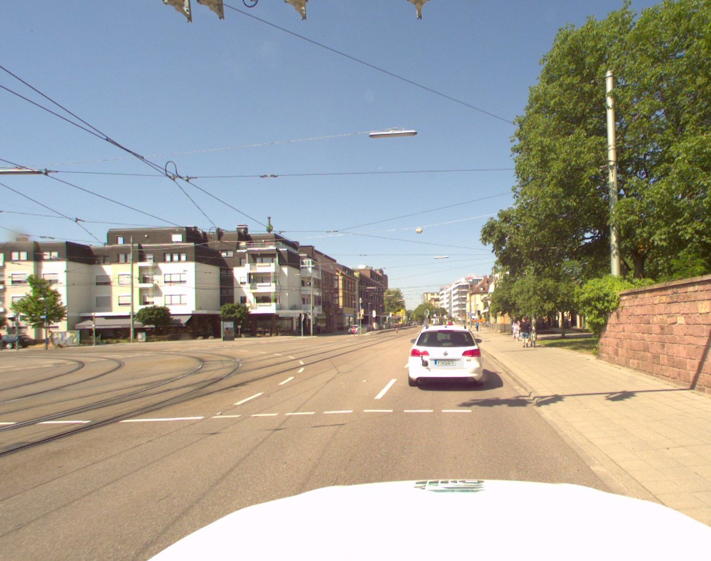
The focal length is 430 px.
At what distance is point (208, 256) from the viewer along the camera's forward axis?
6542cm

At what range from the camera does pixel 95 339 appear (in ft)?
189

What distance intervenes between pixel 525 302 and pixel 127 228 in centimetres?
5677

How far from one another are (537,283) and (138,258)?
5340 centimetres

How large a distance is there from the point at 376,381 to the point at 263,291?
5491 centimetres

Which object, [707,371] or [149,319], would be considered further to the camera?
[149,319]

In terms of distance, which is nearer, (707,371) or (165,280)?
(707,371)

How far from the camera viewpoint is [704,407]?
17.7 ft

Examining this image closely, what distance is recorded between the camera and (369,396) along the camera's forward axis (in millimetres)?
8507

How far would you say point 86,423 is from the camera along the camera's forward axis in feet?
27.0

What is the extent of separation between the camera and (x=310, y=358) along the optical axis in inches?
799

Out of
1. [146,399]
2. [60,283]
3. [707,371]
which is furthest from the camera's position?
[60,283]

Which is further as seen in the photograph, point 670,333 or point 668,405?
point 670,333

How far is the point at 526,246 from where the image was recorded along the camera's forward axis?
18.0 meters

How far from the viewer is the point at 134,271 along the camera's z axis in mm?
62919

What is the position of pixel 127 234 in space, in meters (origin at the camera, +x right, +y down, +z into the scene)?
(-30.08, -5.80, 67.59)

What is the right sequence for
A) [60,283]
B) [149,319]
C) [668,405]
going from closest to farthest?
[668,405]
[149,319]
[60,283]

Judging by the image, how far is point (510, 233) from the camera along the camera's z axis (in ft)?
52.3

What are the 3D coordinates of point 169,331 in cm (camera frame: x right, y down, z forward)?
(-2328, 691, 6196)

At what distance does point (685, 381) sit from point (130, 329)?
188 ft

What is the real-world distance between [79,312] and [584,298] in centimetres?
6539

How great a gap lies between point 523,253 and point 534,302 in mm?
11858

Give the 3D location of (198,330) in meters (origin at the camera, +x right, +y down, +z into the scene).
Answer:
(-20.07, 6.78, 62.70)
